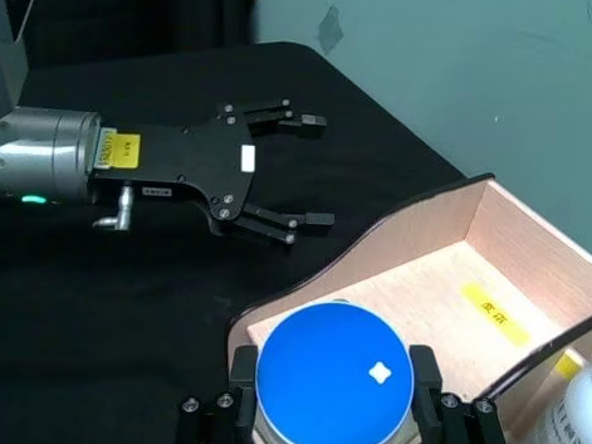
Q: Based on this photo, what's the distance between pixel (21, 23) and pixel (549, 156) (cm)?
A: 44.4 centimetres
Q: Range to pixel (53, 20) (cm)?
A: 79.2 centimetres
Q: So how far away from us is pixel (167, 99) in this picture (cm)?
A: 64.0 centimetres
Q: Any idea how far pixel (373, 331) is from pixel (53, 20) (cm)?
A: 84.1 centimetres
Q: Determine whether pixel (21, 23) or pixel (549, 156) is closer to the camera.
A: Pixel (21, 23)
